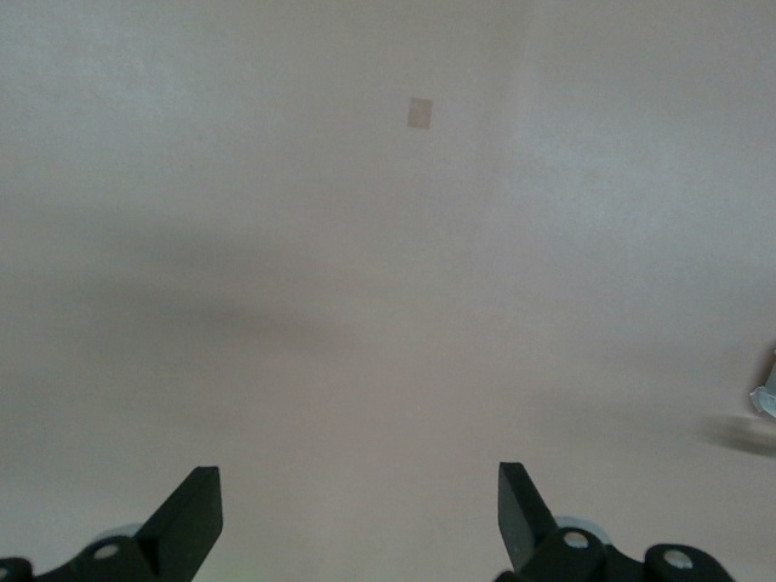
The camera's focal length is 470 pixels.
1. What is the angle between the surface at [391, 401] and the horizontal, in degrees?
approximately 0°
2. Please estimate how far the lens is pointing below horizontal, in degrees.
approximately 79°
